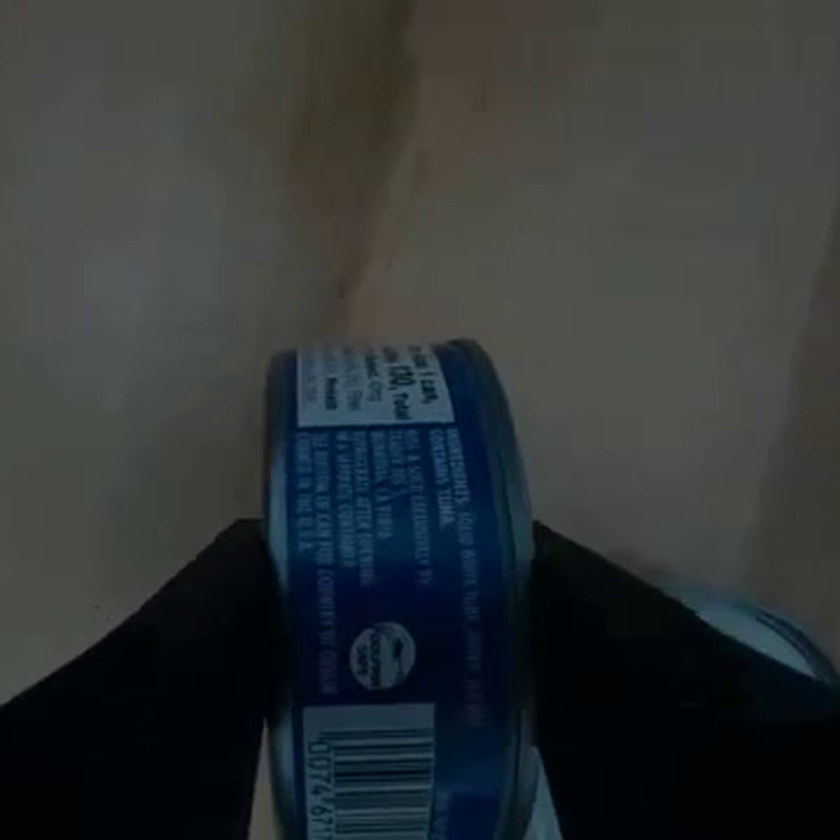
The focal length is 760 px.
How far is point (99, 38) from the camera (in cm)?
17.4
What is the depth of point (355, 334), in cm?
18.0
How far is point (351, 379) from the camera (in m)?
0.11
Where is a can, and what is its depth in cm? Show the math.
Pixel: (397, 509)
Edge pixels: (285, 595), (528, 588)
Size in the image = sqrt((528 - 285)**2 + (595 - 588)**2) = 243 px
Physical size ~ 2.9 cm
Distance = focal length * physical size / size in the image = 760 * 2.9 / 243 = 9.1 cm
